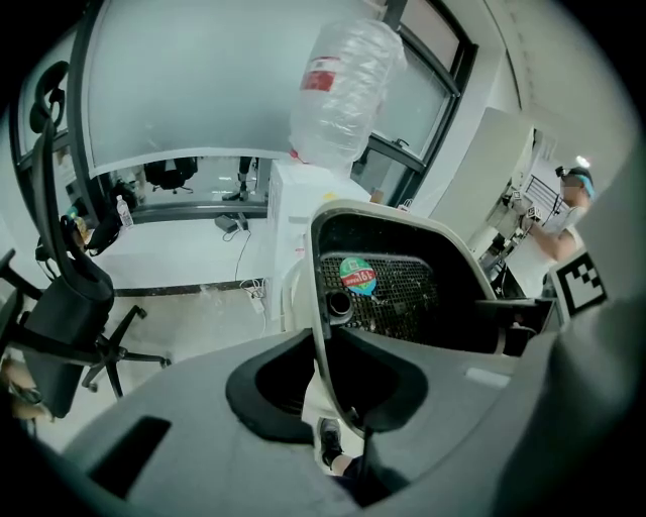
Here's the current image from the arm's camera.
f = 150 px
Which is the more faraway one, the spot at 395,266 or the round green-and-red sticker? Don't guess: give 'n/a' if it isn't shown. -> For the spot at 395,266 versus the round green-and-red sticker, the deeper object is the spot at 395,266.
